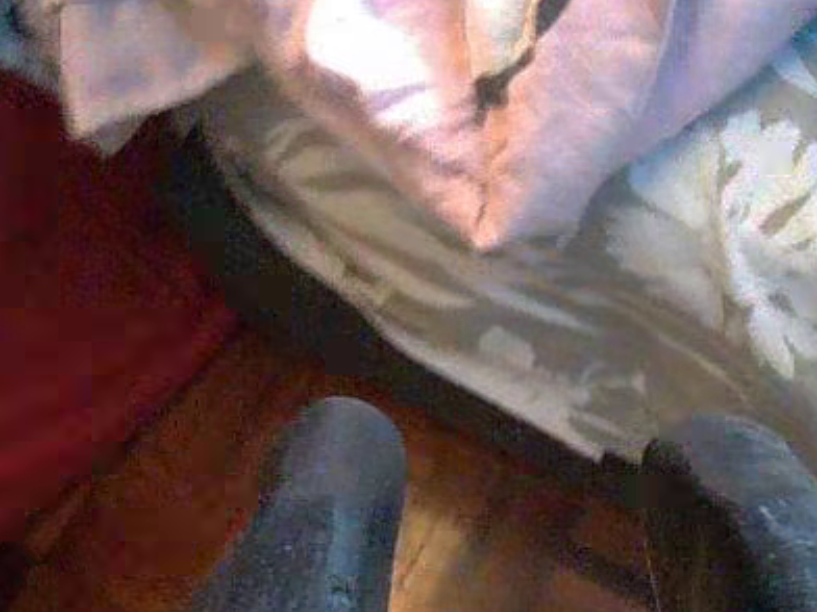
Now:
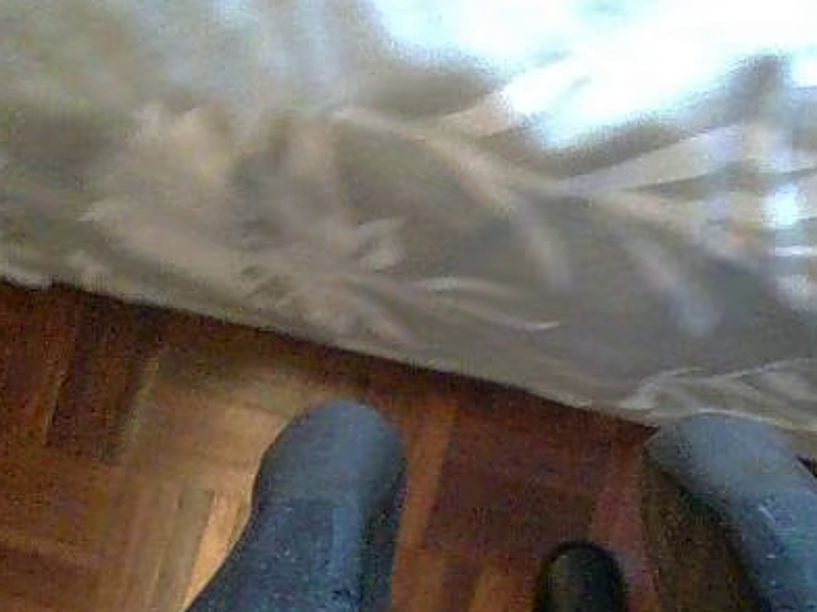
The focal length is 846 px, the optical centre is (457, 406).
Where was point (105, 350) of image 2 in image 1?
[515, 519]
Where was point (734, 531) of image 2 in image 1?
on the gripper
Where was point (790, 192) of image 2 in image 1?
out of view
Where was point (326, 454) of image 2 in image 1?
on the gripper
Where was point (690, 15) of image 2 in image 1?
out of view
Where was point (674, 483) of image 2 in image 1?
on the gripper
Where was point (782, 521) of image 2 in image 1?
on the gripper
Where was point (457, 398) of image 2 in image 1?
out of view
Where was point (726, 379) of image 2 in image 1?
out of view
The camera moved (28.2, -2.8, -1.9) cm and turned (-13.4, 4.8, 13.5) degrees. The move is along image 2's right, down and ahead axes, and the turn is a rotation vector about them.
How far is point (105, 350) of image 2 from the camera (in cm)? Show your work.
In image 1: (515, 519)
Lens distortion: small
With the camera's turn undone = (515, 519) rotated by (13.4, -4.8, -13.5) degrees = (446, 314)
Parallax in x = 446 - 105 = 341 px
Pixels from centre = 446 - 457 = -11 px
Depth = (focal length × move right - pixels from centre × move ahead) / parallax = (846 × 28.2 - (-11) × (-1.9)) / 341 = (23857.2 - 20.9) / 341 = 23836.3 / 341 = 69.9 cm
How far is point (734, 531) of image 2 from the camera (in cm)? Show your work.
In image 1: it moves with the camera, so can't triangulate
Estimated depth ≈ 7.5 cm
